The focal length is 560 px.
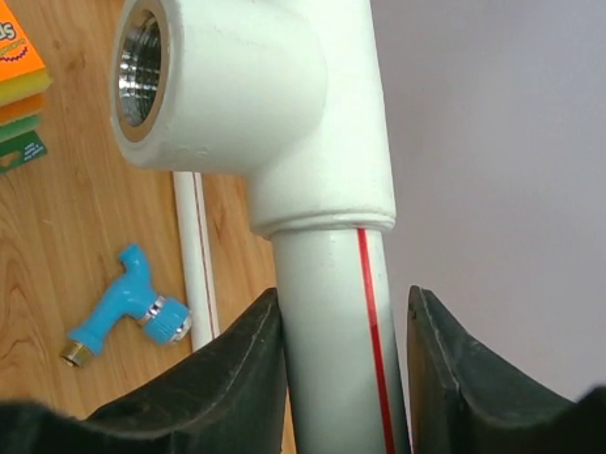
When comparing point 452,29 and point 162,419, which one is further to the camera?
point 452,29

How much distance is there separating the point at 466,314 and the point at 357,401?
0.498 metres

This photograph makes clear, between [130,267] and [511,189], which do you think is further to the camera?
[511,189]

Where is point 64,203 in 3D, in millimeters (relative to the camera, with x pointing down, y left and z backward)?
(-19, 195, -478)

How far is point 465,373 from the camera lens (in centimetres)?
8.7

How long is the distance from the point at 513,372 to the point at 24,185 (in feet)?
1.489

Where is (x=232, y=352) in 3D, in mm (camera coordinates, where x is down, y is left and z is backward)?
(23, 12, -101)

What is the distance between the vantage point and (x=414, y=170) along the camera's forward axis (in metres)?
0.599

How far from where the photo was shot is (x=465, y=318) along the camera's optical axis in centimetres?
58.0

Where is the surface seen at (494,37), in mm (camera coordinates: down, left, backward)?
(-177, -179, -514)

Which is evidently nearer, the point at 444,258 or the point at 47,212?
the point at 47,212

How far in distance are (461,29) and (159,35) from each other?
0.489 m

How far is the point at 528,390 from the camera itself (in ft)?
0.258

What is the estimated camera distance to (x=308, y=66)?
0.112m

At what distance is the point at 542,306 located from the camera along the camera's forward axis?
516mm

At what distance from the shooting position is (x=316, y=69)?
11.3 centimetres

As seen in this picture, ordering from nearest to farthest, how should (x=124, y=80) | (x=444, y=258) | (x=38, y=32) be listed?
(x=124, y=80) < (x=38, y=32) < (x=444, y=258)

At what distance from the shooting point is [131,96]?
0.374 feet

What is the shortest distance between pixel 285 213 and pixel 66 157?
42.3 centimetres

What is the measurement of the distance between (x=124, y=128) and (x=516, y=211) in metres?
0.474

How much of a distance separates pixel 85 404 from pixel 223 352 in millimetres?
405

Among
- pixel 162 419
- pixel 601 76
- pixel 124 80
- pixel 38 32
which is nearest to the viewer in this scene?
pixel 162 419

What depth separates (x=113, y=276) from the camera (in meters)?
0.493
